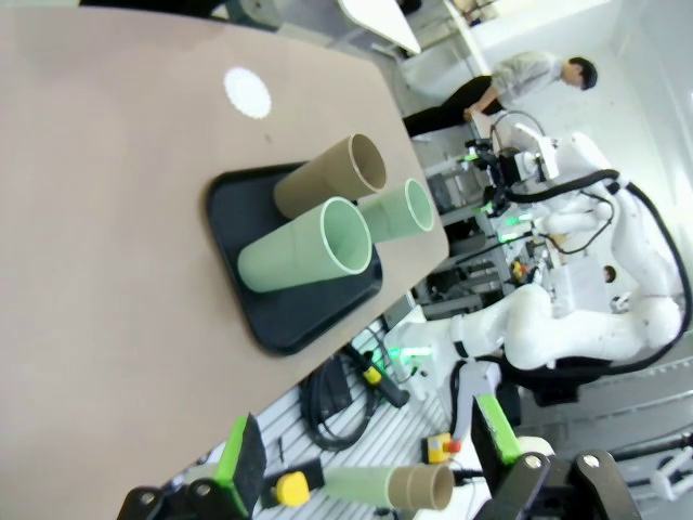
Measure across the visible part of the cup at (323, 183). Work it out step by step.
Real span ~ 16.8 cm
Endpoints: (277, 207), (379, 156)
Span in the image = sqrt((379 - 277)**2 + (207 - 156)**2) = 114 px
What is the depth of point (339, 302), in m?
0.647
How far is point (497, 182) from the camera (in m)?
0.719
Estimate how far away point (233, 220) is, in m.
0.513
